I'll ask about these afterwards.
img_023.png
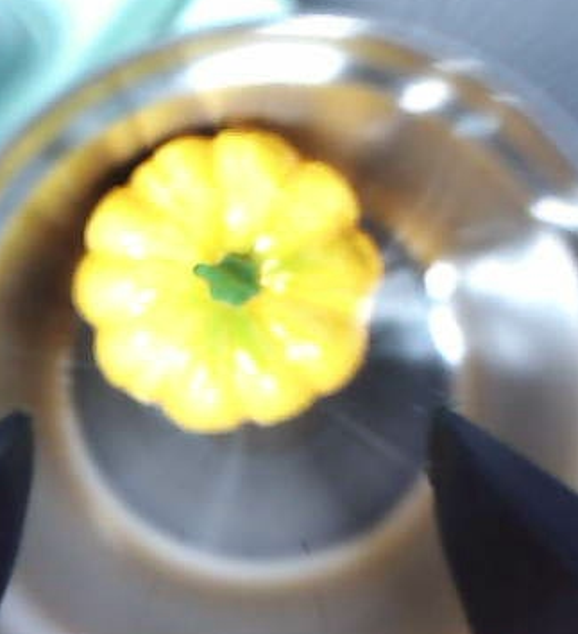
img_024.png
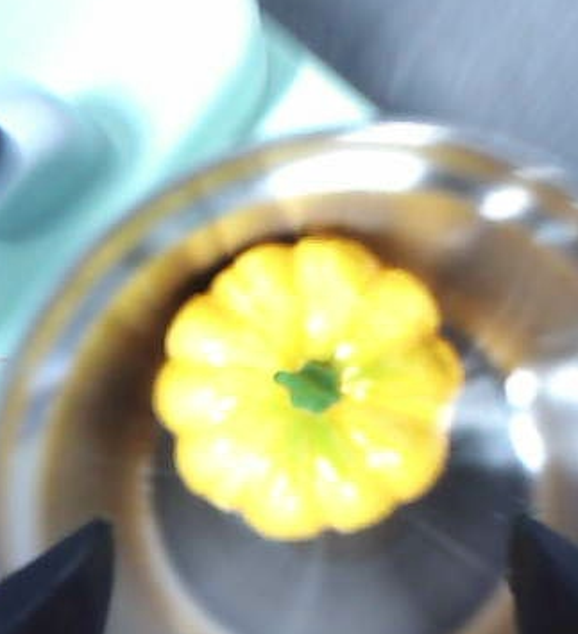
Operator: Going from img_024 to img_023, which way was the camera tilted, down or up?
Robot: Down
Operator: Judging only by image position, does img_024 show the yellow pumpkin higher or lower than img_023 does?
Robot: Lower
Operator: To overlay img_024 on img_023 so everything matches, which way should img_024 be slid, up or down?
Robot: Up
